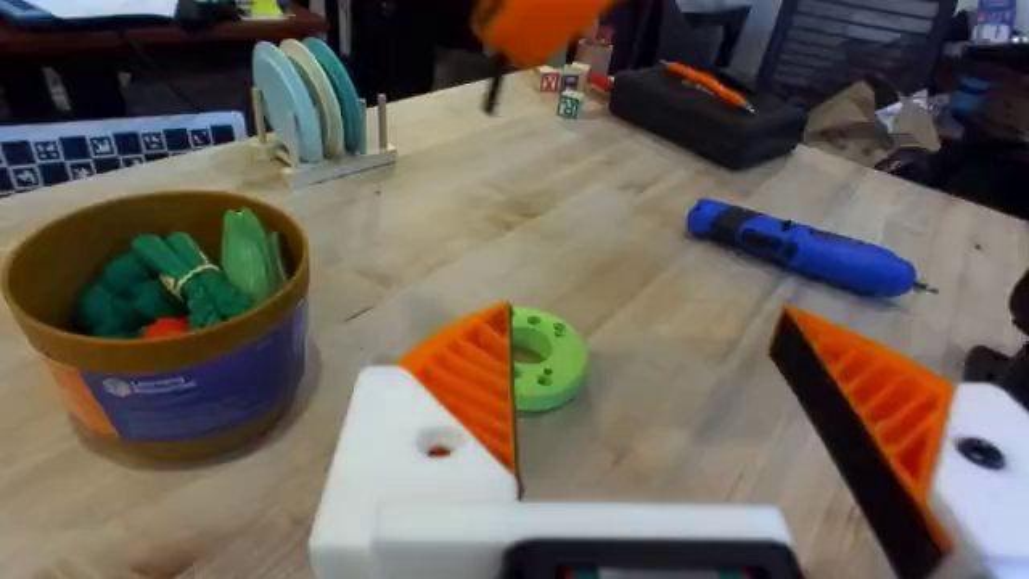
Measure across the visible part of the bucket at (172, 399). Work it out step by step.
Actual span: about 15.3 cm
Edges: (155, 193), (155, 459)
Span in pixels = 459 - 193 = 266 px
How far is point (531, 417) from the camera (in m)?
0.377
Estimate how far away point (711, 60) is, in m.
2.091
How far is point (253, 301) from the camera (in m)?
0.312
